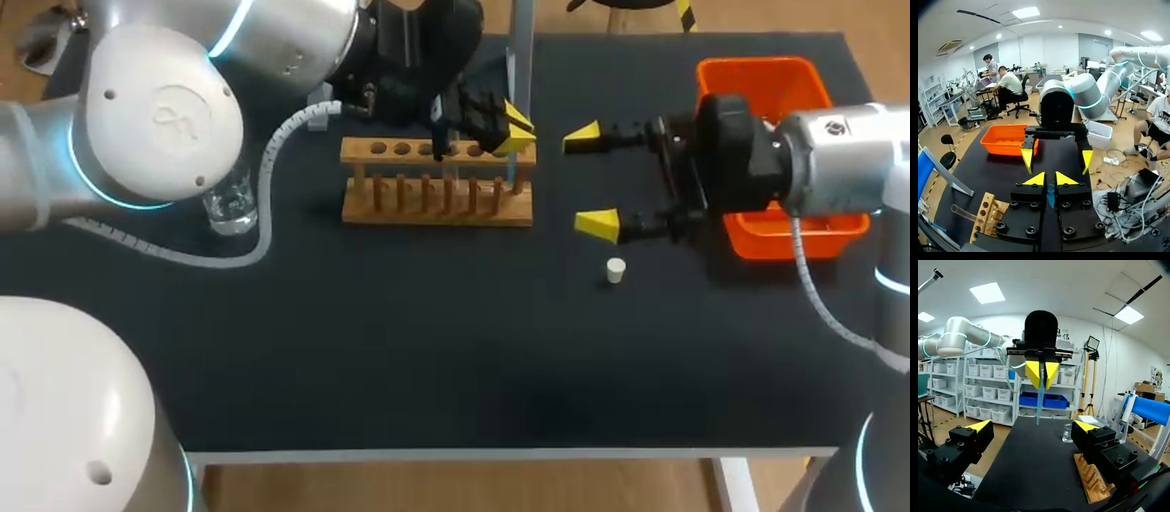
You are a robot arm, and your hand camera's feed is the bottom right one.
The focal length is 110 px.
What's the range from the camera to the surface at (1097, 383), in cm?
248.2 cm.
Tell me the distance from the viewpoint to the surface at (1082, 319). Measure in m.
2.379 m.
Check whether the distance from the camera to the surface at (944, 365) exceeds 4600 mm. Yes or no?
No.
